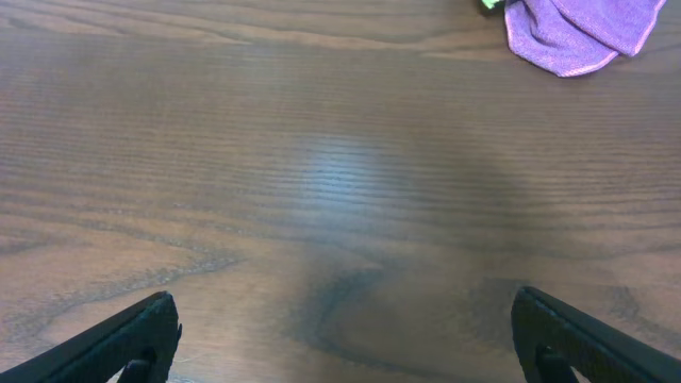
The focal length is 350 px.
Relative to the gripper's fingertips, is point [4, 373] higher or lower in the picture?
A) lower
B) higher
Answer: A) lower
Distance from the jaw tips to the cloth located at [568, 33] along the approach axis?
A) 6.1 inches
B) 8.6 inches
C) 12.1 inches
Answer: B) 8.6 inches
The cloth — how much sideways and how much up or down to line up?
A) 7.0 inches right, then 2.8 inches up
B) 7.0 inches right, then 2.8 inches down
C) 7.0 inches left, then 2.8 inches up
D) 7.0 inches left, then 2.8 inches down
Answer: A) 7.0 inches right, then 2.8 inches up
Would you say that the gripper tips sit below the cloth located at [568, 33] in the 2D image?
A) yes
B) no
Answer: A) yes
